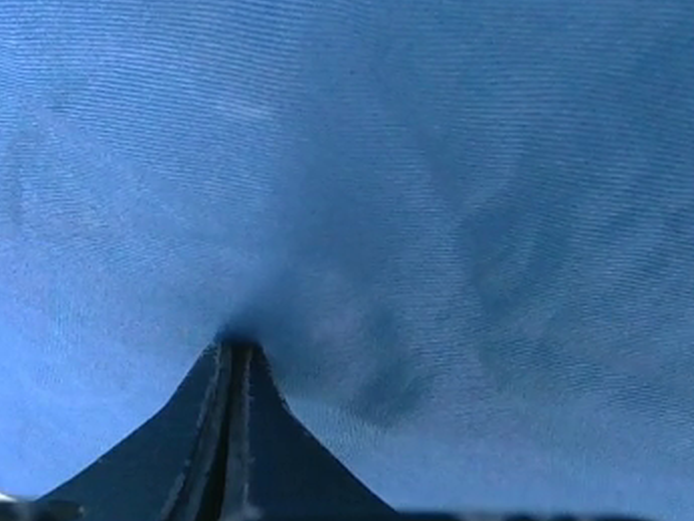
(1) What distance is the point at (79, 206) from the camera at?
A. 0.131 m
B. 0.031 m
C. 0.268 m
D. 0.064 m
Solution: A
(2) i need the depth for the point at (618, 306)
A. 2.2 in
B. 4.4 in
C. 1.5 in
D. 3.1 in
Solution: B
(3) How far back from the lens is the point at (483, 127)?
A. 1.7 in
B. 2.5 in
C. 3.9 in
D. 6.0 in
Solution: C
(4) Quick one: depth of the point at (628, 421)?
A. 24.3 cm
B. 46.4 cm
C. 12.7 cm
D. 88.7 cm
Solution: C
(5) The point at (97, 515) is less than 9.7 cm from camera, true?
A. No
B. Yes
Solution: B
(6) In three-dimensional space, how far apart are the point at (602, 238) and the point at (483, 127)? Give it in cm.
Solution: 2.2 cm
